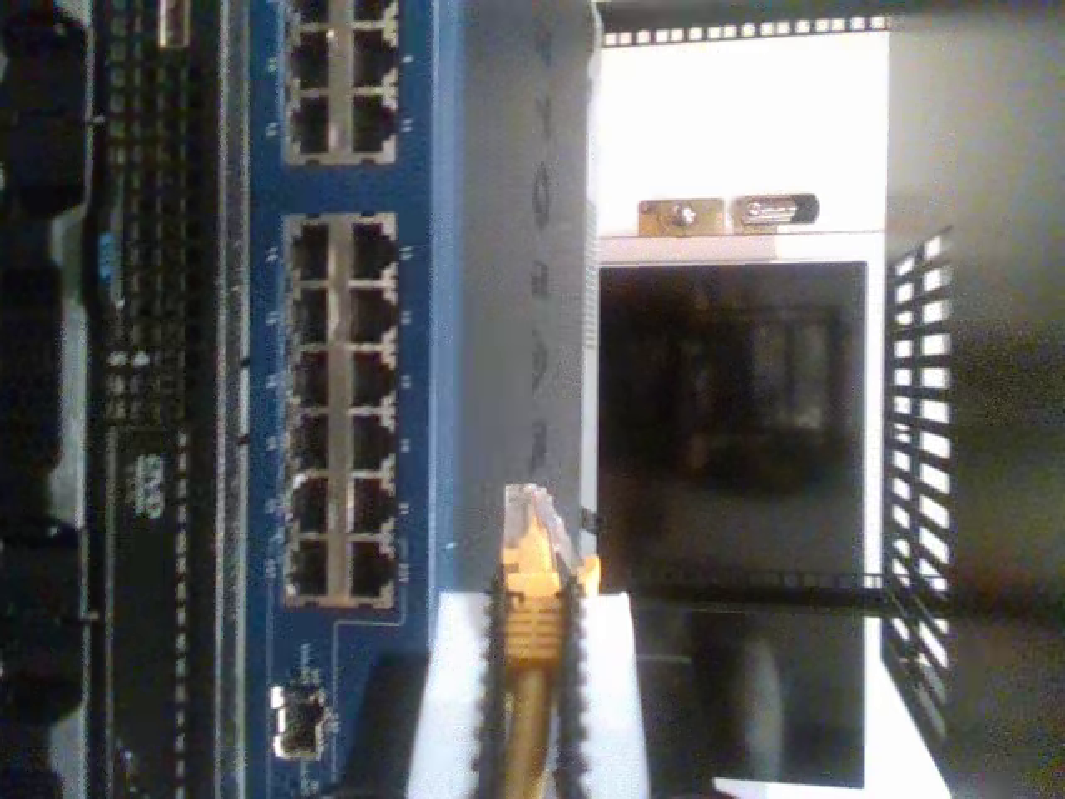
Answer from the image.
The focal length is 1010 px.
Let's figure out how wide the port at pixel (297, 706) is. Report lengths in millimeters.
12 millimeters

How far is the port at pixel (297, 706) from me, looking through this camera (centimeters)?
23.1 centimeters

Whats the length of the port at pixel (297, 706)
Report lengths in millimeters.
17 millimeters

